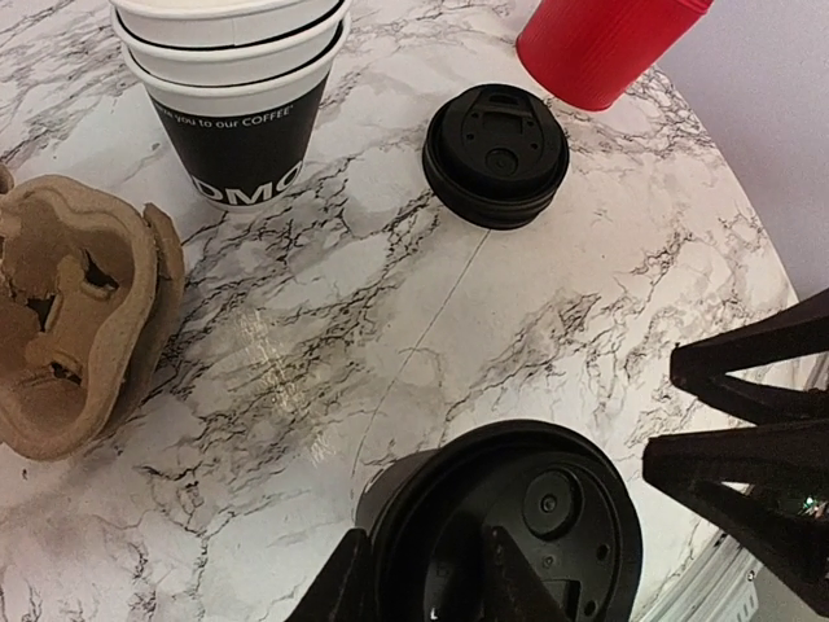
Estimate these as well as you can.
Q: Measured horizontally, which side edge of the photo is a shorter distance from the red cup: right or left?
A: right
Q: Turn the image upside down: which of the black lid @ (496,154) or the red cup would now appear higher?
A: the black lid
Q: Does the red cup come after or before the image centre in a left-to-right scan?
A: after
